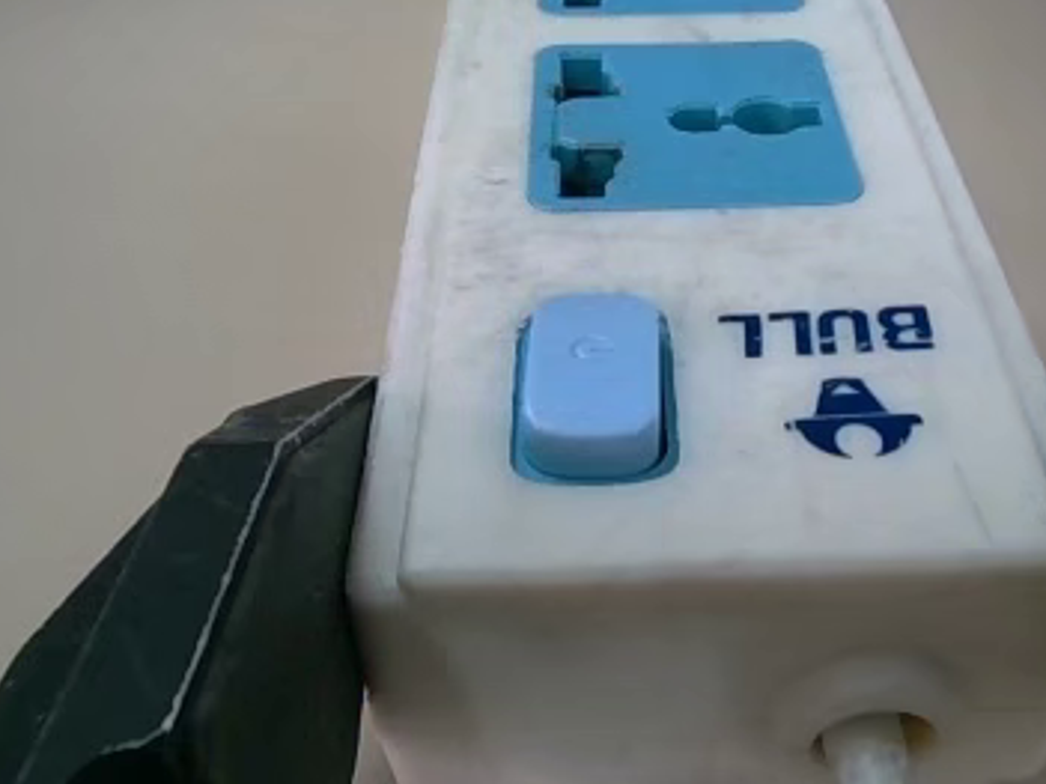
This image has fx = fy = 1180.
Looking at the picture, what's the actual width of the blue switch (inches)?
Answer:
0.5
